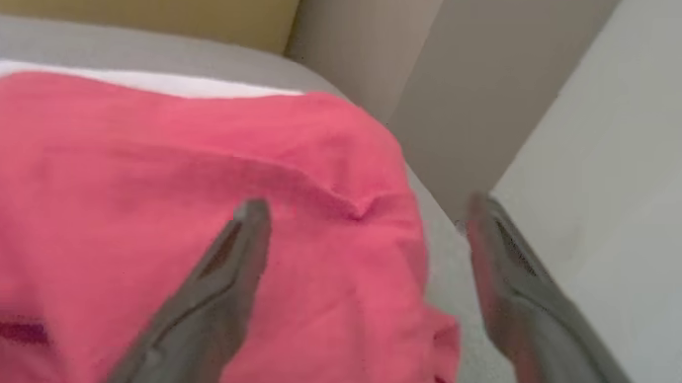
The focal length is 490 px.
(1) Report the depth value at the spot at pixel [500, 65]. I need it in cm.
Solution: Roughly 48.7 cm.
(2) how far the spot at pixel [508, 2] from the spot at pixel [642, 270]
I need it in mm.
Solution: Roughly 322 mm.
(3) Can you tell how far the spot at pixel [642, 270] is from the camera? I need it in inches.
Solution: Roughly 20.2 in.
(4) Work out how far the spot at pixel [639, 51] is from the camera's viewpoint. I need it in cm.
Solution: Roughly 49.3 cm.
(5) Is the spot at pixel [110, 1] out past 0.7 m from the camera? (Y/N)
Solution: N.
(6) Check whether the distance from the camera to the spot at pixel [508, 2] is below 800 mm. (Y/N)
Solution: Y.
